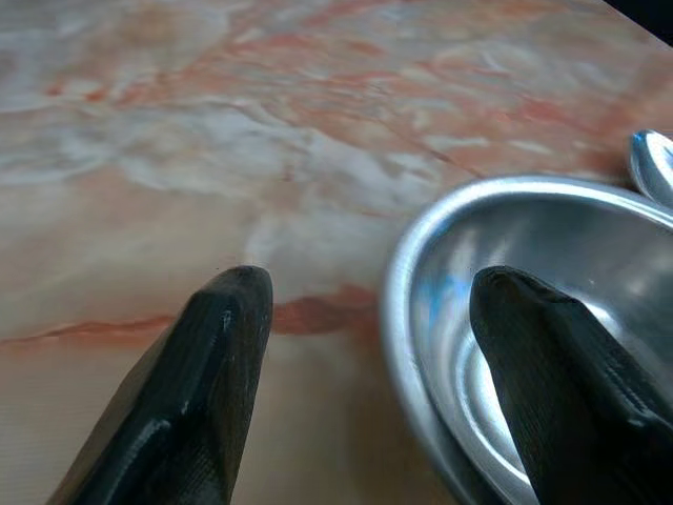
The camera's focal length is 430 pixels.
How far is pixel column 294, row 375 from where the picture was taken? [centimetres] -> 13.9
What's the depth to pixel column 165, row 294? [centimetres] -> 15.7
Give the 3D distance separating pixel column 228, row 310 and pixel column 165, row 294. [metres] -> 0.096
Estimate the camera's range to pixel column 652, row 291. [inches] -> 5.6
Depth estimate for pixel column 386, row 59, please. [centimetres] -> 30.0
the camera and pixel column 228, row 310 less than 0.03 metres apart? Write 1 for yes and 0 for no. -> 0
